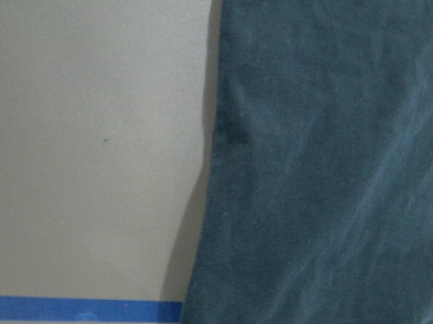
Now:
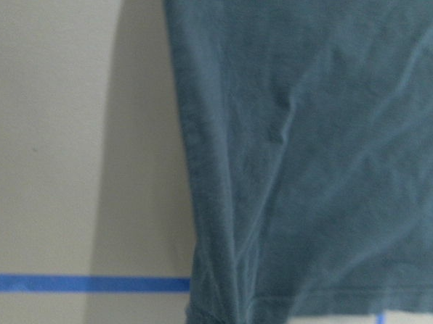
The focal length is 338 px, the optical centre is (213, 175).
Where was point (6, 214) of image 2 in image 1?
[69, 222]
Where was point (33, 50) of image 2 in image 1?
[103, 14]
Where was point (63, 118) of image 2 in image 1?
[138, 101]
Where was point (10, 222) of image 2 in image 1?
[74, 233]
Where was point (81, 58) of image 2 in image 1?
[160, 25]
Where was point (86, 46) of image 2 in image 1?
[167, 10]
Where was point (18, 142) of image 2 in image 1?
[85, 131]
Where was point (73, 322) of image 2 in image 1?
out of view
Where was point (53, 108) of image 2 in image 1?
[126, 88]
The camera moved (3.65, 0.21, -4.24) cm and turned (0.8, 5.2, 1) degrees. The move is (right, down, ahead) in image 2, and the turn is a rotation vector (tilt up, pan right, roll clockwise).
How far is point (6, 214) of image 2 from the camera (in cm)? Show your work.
Same point in image 1: (69, 222)
Lens distortion: small
Corrected for the turn = (69, 222) rotated by (-0.8, -5.2, -1) degrees = (32, 232)
Shift in x = 32 - 6 = 26 px
Pixels from centre = 32 - 213 = -181 px
Depth = (focal length * move right - pixels from centre * move ahead) / shift = (338 * 3.65 - (-181) * (-4.24)) / 26 = (1233.7 - 767.44) / 26 = 466.26 / 26 = 17.9 cm
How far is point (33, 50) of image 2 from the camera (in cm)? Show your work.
Same point in image 1: (103, 14)
Lens distortion: small
Corrected for the turn = (103, 14) rotated by (-0.8, -5.2, -1) degrees = (66, 17)
Shift in x = 66 - 33 = 33 px
Pixels from centre = 66 - 213 = -147 px
Depth = (focal length * move right - pixels from centre * move ahead) / shift = (338 * 3.65 - (-147) * (-4.24)) / 33 = (1233.7 - 623.28) / 33 = 610.42 / 33 = 18.5 cm
